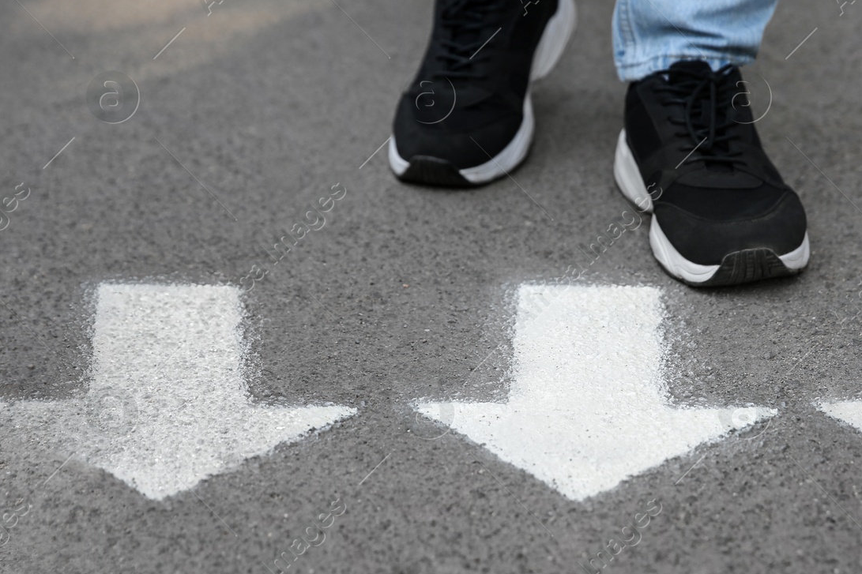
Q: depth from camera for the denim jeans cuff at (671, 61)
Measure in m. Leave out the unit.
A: 1.038
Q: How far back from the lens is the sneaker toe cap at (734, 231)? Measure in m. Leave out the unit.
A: 0.977
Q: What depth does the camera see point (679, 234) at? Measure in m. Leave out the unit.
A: 0.991
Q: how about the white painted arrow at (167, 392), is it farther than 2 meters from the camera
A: Nope.
